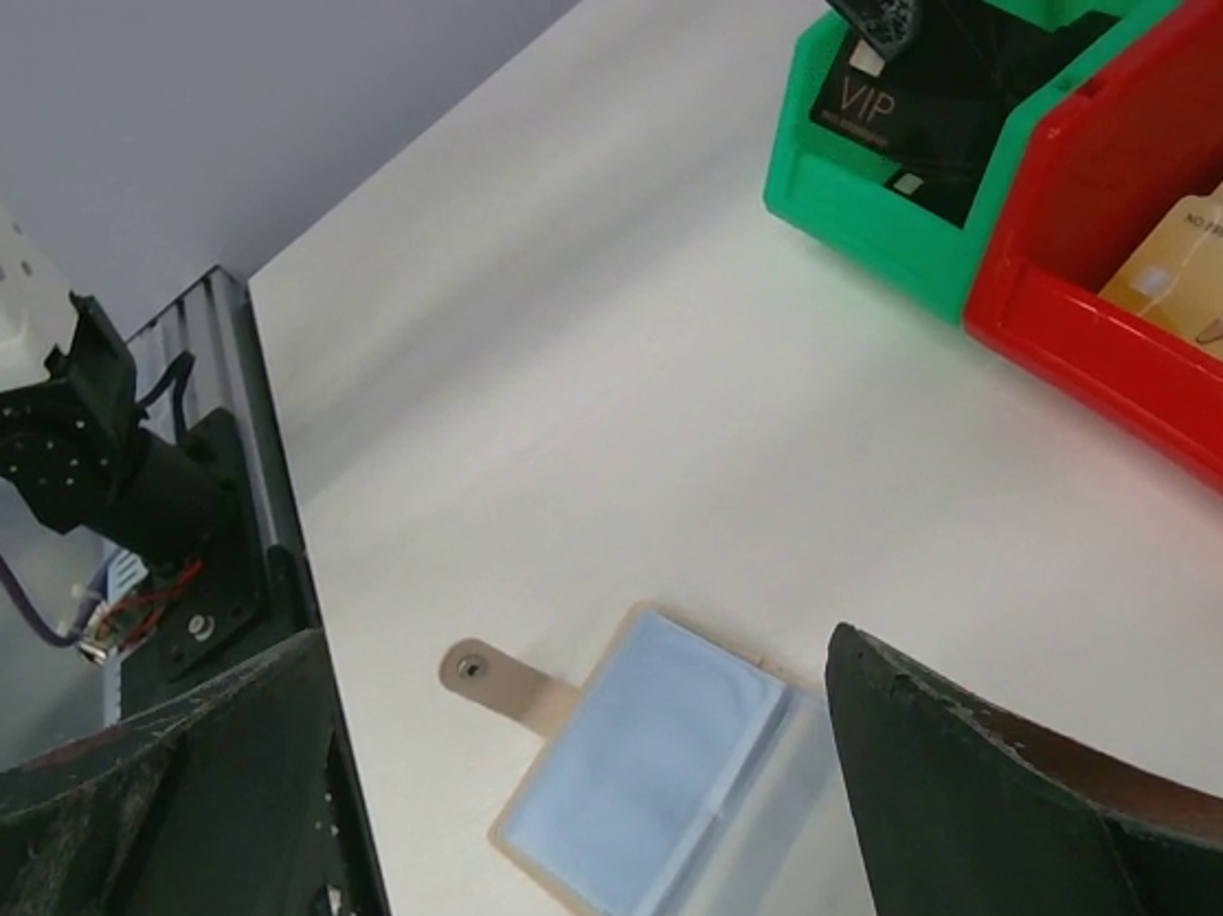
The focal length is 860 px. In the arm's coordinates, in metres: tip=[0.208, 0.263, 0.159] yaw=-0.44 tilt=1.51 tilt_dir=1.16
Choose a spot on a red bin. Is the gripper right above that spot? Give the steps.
Red bin: pixel (1153, 132)
Spot straight below the gripper: (809, 859)
Offset right in the picture ≈ 0.153 m
Offset up in the picture ≈ 0.182 m
Picture right, in the arm's axes = (cos(yaw), sin(yaw)) = (cos(-0.44), sin(-0.44)) = (0.905, -0.426)
Picture up, in the arm's axes = (-sin(yaw), cos(yaw)) = (0.426, 0.905)
Move = offset right × picture right + offset up × picture up = 0.153 × (0.905, -0.426) + 0.182 × (0.426, 0.905) = (0.216, 0.100) m
Target = tip + move = (0.208, 0.263) + (0.216, 0.100) = (0.424, 0.363) m
Length of the move = √(0.216² + 0.100²) = 0.238 m
Lined up (within 0.02 m)? 0.238 ≥ 0.02, so no
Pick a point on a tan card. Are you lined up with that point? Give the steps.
Tan card: pixel (1215, 275)
Spot straight below the gripper: (809, 859)
Offset right in the picture ≈ 0.159 m
Offset up in the picture ≈ 0.149 m
Picture right, in the arm's axes = (cos(yaw), sin(yaw)) = (cos(-0.44), sin(-0.44)) = (0.905, -0.426)
Picture up, in the arm's axes = (-sin(yaw), cos(yaw)) = (0.426, 0.905)
Move = offset right × picture right + offset up × picture up = 0.159 × (0.905, -0.426) + 0.149 × (0.426, 0.905) = (0.207, 0.067) m
Target = tip + move = (0.208, 0.263) + (0.207, 0.067) = (0.415, 0.330) m
Length of the move = √(0.207² + 0.067²) = 0.218 m
Lined up (within 0.02 m)? 0.218 ≥ 0.02, so no
